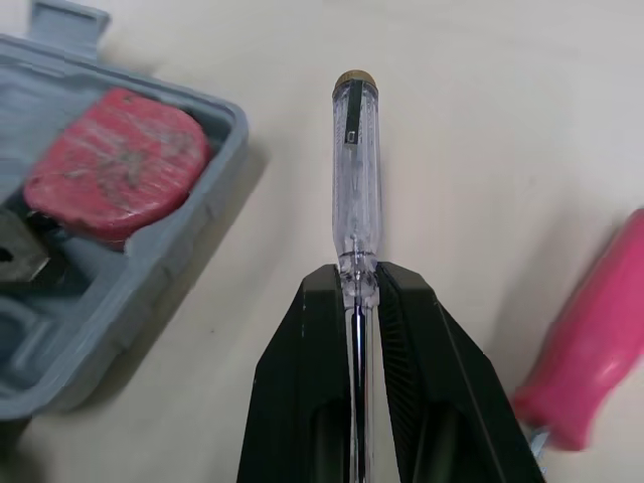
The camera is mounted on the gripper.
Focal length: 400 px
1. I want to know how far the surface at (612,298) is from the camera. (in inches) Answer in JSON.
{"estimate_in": 4.4}
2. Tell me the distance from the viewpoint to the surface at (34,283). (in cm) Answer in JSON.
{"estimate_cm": 11.6}
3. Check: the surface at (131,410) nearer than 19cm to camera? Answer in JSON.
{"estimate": true}
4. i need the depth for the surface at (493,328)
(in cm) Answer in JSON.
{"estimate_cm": 12.7}
